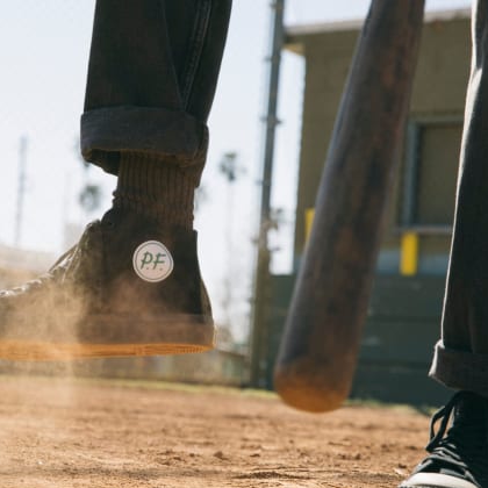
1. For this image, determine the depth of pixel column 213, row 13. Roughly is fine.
5 ft.
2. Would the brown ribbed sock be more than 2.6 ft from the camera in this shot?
Yes.
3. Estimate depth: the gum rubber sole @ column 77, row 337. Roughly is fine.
5 ft.
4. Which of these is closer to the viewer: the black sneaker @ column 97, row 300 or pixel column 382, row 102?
Pixel column 382, row 102.
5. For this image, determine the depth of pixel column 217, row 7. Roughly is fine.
5 ft.
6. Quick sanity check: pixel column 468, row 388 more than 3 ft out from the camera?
Yes.
